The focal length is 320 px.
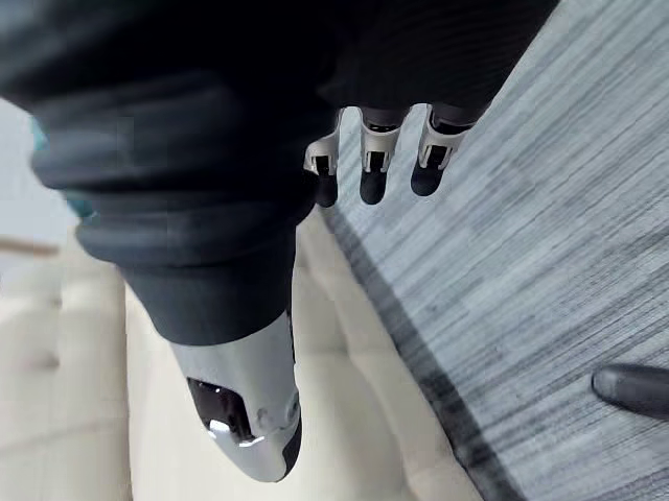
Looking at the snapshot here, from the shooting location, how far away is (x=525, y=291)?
592 millimetres

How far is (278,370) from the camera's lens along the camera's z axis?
0.07m

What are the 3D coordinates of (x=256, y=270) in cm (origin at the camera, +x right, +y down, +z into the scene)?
(-1.3, 0.2, 6.0)

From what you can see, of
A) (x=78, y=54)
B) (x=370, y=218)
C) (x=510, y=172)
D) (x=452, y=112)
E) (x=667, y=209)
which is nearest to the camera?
(x=78, y=54)

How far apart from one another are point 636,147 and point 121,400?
109.1 centimetres

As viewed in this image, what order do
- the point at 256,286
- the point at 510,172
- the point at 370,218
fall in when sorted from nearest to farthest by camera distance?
1. the point at 256,286
2. the point at 510,172
3. the point at 370,218

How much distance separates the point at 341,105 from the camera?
6.7 cm

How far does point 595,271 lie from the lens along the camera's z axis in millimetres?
526

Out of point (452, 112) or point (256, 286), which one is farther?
point (452, 112)

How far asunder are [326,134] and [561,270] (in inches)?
25.60

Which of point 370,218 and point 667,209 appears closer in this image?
point 667,209

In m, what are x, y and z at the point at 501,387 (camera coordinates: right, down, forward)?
(0.320, 0.229, 0.577)

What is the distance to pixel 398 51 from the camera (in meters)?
0.06

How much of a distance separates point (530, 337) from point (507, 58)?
0.62 meters

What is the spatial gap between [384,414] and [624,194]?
1.818 ft

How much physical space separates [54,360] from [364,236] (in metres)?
0.92

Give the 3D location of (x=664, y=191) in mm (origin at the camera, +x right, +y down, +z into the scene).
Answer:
(529, -112, 482)

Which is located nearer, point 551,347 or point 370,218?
point 551,347

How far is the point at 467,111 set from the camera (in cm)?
11.1

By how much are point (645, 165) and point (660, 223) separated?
0.10m

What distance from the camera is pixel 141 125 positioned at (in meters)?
0.04

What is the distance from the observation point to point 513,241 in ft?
2.03

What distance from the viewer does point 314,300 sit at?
0.75 meters
